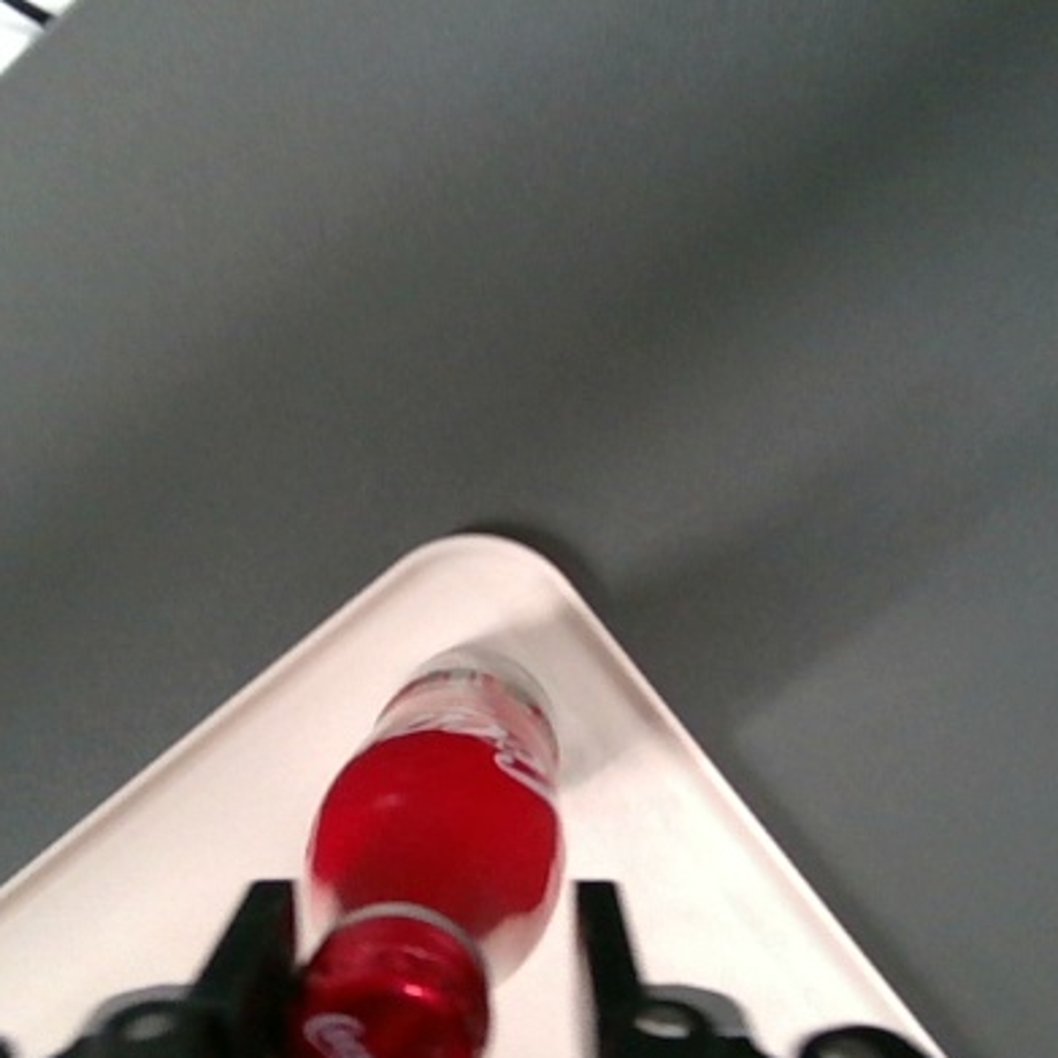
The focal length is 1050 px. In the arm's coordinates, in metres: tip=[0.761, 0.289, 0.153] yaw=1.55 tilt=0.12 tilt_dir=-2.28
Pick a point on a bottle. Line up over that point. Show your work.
Bottle: at (434, 848)
Spot straight below the gripper: (420, 936)
Error right in the picture ≈ 0.001 m
Error up in the picture ≈ 0.010 m
Picture right, in the arm's axes = (cos(yaw), sin(yaw)) = (cos(1.55), sin(1.55)) = (0.021, 1.000)
Picture up, in the arm's axes = (-sin(yaw), cos(yaw)) = (-1.000, 0.021)
Move = error right × picture right + error up × picture up = 0.001 × (0.021, 1.000) + 0.010 × (-1.000, 0.021) = (-0.010, 0.001) m
Goal = tip + move = (0.761, 0.289) + (-0.010, 0.001) = (0.751, 0.290) m
Distance to move = √((-0.010)² + 0.001²) = 0.010 m
Lined up before the move (within 0.02 m)? 0.010 < 0.02, so yes
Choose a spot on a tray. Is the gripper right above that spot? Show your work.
Tray: at (96, 932)
Spot straight below the gripper: (420, 936)
Error right in the picture ≈ -0.127 m
Error up in the picture ≈ -0.062 m
Picture right, in the arm's axes = (cos(yaw), sin(yaw)) = (cos(1.55), sin(1.55)) = (0.021, 1.000)
Picture up, in the arm's axes = (-sin(yaw), cos(yaw)) = (-1.000, 0.021)
Move = error right × picture right + error up × picture up = -0.127 × (0.021, 1.000) + (-0.062) × (-1.000, 0.021) = (0.059, -0.128) m
Goal = tip + move = (0.761, 0.289) + (0.059, -0.128) = (0.820, 0.161) m
Distance to move = √(0.059² + (-0.128)²) = 0.141 m
Lined up (within 0.02 m)? 0.141 ≥ 0.02, so no
